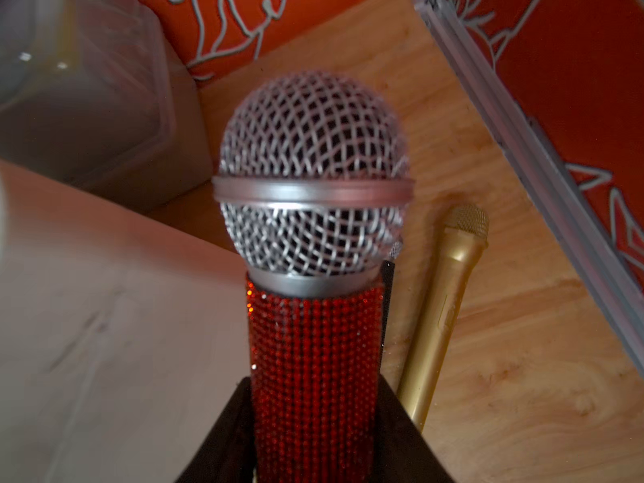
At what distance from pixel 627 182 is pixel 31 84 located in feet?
1.87

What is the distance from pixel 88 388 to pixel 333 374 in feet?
0.34

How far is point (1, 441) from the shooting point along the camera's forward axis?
85mm

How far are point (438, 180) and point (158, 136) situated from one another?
0.33 m

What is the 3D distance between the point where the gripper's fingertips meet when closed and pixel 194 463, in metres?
0.05

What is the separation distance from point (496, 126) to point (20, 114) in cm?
50.7

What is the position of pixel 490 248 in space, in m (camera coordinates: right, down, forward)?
(0.185, 0.007, 0.305)

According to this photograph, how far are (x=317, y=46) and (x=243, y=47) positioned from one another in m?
0.12

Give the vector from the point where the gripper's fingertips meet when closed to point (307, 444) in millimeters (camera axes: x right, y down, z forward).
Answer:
(-1, -6, -34)

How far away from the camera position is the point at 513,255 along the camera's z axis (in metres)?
0.30

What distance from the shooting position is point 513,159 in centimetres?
33.1

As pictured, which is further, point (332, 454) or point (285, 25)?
point (285, 25)

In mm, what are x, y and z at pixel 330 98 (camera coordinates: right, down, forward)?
(2, -28, 57)

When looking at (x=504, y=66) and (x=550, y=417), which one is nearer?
(x=550, y=417)

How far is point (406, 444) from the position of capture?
58 millimetres

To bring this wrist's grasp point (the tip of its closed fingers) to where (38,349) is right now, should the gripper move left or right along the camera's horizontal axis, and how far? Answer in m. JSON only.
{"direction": "left", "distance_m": 0.090}

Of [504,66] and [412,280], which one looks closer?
[412,280]

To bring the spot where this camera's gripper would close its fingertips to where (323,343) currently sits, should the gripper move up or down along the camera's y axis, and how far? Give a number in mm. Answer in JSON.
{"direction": "up", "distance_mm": 28}

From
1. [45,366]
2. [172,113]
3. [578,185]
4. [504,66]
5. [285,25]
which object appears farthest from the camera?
[285,25]

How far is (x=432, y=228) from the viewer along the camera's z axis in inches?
12.75

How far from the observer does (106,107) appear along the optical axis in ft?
0.83

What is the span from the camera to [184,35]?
15.69 inches

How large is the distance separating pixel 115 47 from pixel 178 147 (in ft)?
0.32

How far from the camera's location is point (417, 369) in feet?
0.90

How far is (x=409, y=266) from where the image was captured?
320 millimetres

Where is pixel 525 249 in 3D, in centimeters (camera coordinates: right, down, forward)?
(21.7, 0.8, 29.7)

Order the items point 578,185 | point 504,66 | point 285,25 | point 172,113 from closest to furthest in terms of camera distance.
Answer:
point 172,113 < point 578,185 < point 504,66 < point 285,25
